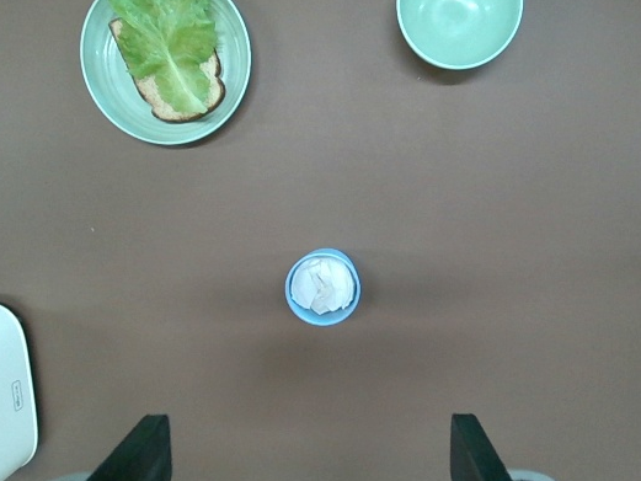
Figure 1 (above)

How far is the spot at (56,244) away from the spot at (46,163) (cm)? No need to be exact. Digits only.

10

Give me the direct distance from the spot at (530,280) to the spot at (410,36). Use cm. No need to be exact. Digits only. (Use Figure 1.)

33

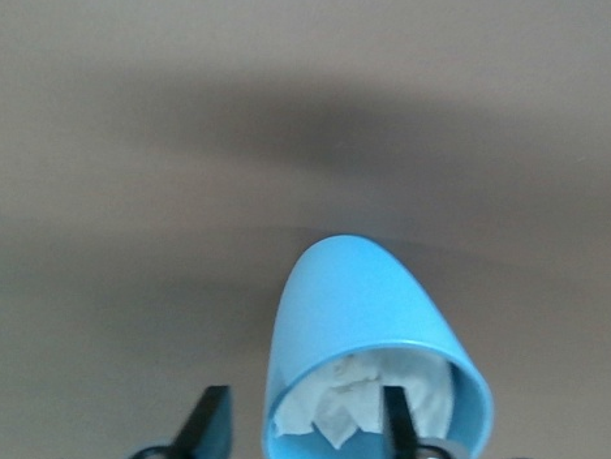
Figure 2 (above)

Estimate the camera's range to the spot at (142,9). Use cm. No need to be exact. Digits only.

21

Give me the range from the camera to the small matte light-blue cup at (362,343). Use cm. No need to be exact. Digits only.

16

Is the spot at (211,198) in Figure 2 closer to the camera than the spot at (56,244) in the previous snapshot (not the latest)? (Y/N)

Y

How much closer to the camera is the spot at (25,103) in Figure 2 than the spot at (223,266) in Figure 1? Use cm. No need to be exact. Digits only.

39

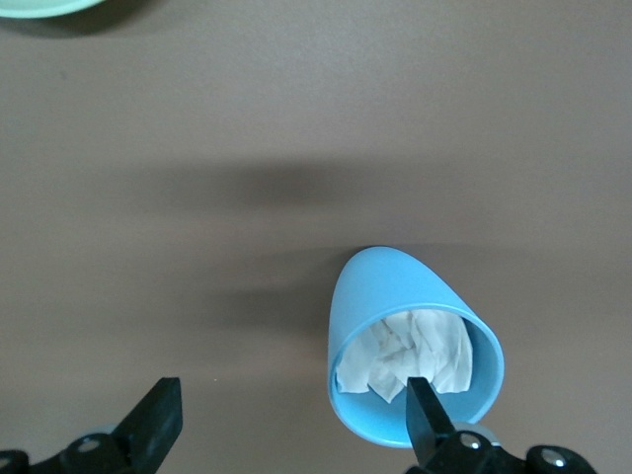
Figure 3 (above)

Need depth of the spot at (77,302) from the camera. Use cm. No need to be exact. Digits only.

27

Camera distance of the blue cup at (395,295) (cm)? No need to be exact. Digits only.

17

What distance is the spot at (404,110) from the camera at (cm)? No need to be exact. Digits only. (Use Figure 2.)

23

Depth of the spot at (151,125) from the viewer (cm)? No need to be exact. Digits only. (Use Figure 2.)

23

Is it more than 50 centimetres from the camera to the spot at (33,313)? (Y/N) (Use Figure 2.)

N

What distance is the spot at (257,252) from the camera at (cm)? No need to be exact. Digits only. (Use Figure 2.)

26

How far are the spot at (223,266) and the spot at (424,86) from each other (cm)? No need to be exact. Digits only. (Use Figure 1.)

33

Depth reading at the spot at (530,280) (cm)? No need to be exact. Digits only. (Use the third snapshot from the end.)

59

